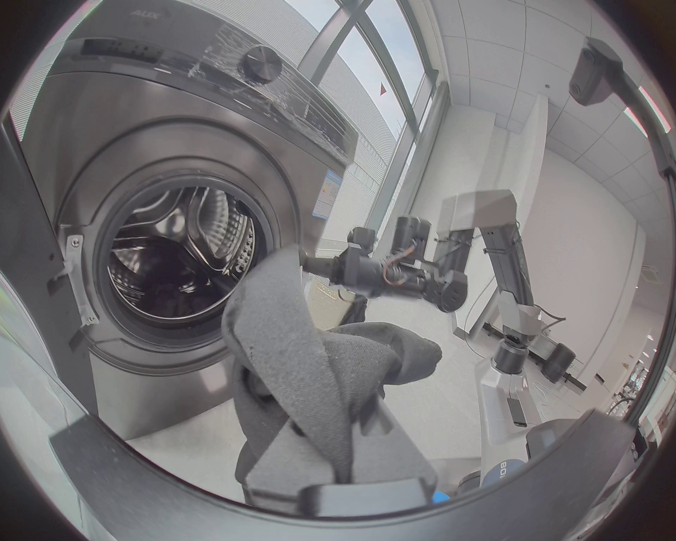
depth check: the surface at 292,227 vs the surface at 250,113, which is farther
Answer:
the surface at 292,227
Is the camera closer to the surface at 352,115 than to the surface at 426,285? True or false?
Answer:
false
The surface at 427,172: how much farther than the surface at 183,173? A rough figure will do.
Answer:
~188 centimetres
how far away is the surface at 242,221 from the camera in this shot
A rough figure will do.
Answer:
~58 centimetres
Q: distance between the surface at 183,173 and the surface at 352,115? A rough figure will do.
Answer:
~138 centimetres
